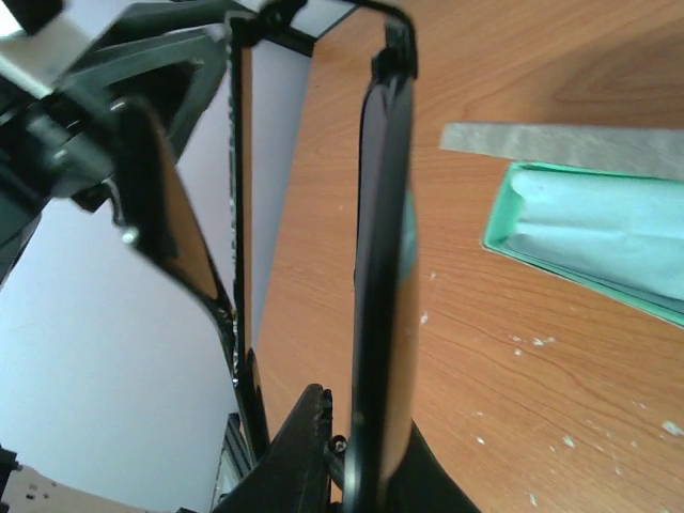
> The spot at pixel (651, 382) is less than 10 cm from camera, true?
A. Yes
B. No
B
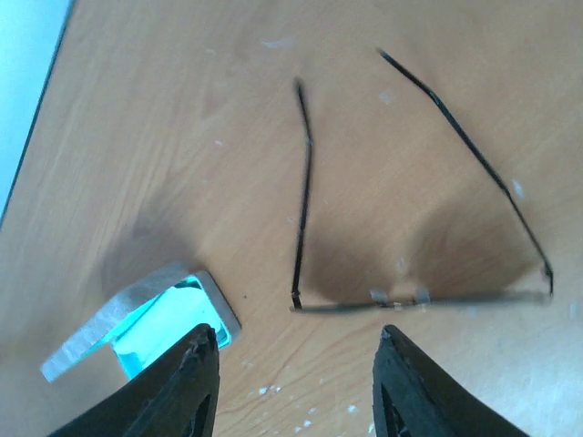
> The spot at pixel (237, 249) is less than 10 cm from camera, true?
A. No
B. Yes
A
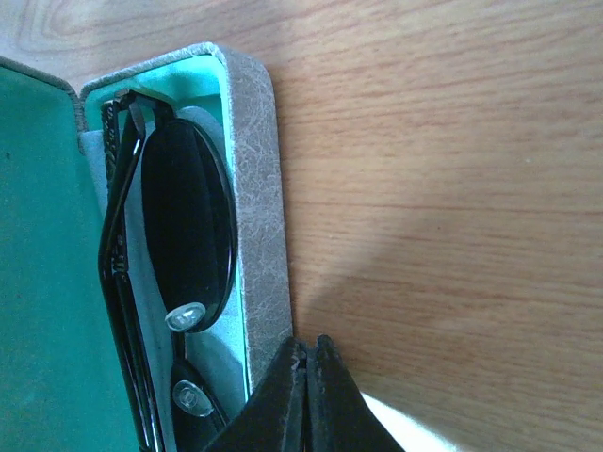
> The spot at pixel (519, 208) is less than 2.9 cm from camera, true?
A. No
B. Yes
A
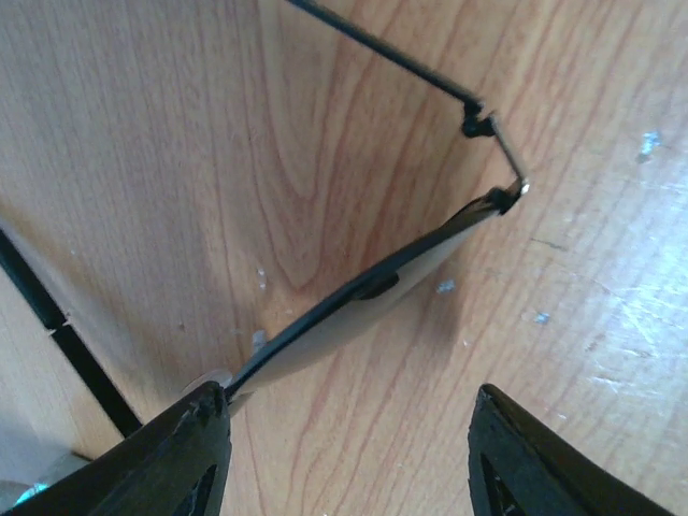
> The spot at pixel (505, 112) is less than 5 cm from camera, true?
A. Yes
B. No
B
